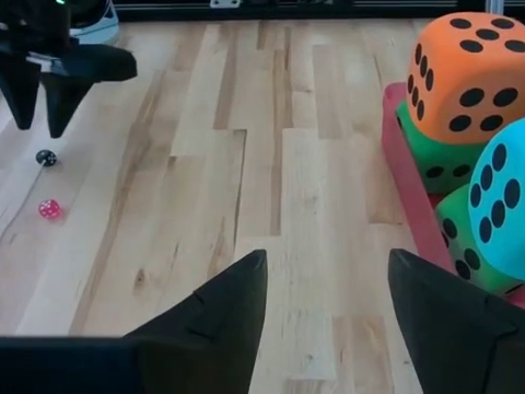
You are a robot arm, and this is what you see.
The green die at (476, 271) is out of line with the gripper, and to fix that it must be moved in the image to the left.
The green die at (476, 271) is the target; the vertical direction the orange die at (476, 65) needs to travel in the image is down.
Relative to the orange die at (476, 65), the gripper is on the left.
